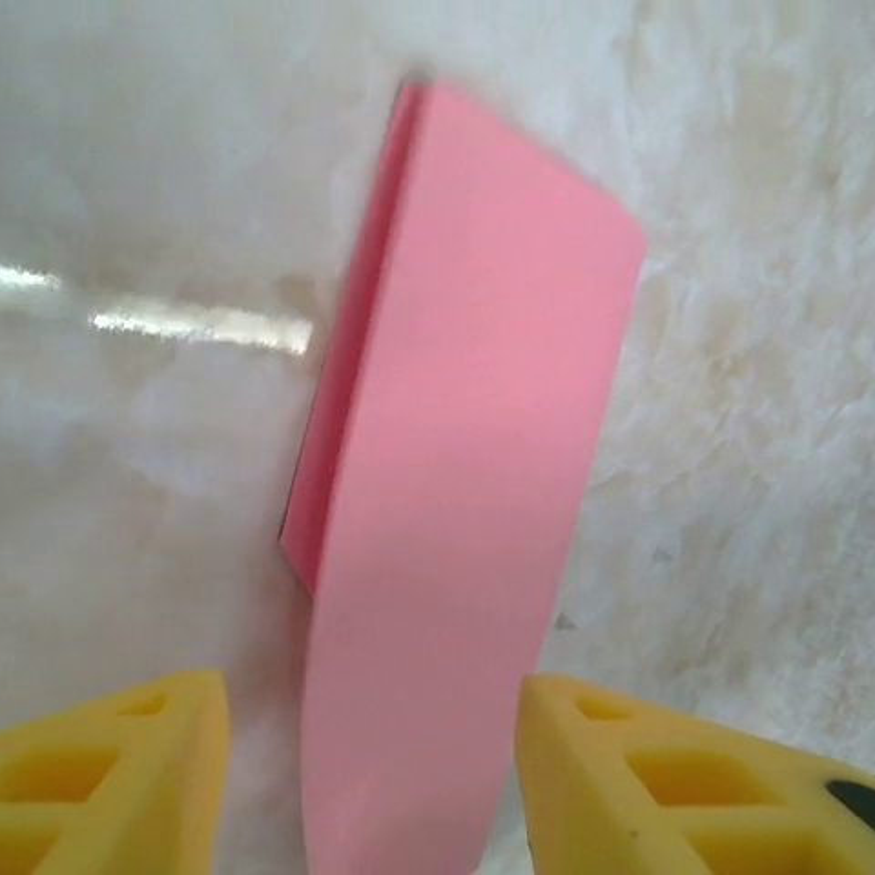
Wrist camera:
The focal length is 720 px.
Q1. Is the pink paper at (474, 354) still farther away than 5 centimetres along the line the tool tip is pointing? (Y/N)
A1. Y

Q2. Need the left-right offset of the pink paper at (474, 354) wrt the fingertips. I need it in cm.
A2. Right by 2.4 centimetres

